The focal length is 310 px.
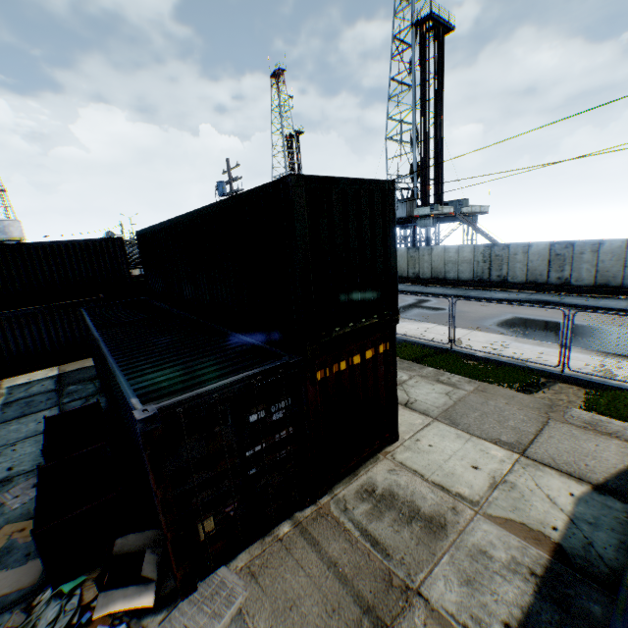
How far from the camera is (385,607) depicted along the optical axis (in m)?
4.33

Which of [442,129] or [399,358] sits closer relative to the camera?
[399,358]

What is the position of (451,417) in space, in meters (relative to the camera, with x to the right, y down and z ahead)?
(3.72, 2.79, 8.48)

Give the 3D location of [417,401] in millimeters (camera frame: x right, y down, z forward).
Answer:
(3099, 2629, 9398)

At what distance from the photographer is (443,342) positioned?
44.1 ft

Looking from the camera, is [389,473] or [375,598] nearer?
[375,598]

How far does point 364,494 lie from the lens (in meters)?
6.25

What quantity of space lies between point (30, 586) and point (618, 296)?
26.9 metres

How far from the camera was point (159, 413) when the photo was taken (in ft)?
13.7

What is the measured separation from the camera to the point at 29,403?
11609mm

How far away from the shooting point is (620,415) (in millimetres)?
7910

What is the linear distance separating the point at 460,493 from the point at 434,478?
547 millimetres

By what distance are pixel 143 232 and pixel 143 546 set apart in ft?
38.0

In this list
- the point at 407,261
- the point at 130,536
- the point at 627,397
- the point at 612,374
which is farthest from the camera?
the point at 407,261

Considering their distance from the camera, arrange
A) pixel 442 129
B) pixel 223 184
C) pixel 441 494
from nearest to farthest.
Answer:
pixel 441 494 → pixel 223 184 → pixel 442 129

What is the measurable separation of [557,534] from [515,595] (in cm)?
145

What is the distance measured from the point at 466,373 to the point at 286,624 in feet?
30.0

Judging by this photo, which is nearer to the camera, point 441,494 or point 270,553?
point 270,553

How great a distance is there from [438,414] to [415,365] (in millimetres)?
3372

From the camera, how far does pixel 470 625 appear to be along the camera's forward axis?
405 centimetres

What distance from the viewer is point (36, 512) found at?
5.01 meters

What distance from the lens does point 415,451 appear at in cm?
730

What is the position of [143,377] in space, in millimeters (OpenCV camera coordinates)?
(-3003, 1116, 5539)
